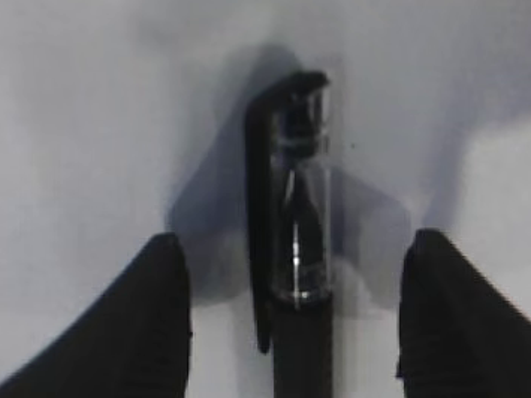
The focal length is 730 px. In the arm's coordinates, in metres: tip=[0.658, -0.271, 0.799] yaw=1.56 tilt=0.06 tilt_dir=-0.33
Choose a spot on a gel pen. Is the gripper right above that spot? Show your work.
Gel pen: pixel (298, 265)
Going straight down, the gripper lands at: (290, 254)
Offset right in the image ≈ 0.001 m
Offset up in the image ≈ 0.003 m
Image right, in the arm's axes = (cos(yaw), sin(yaw)) = (cos(1.56), sin(1.56)) = (0.011, 1.000)
Image up, in the arm's axes = (-sin(yaw), cos(yaw)) = (-1.000, 0.011)
Move = offset right × image right + offset up × image up = 0.001 × (0.011, 1.000) + 0.003 × (-1.000, 0.011) = (-0.003, 0.001) m
New position = tip + move = (0.658, -0.271) + (-0.003, 0.001) = (0.655, -0.270) m
Length of the move = √((-0.003)² + 0.001²) = 0.003 m
Lined up (within 0.02 m)? 0.003 < 0.02, so yes
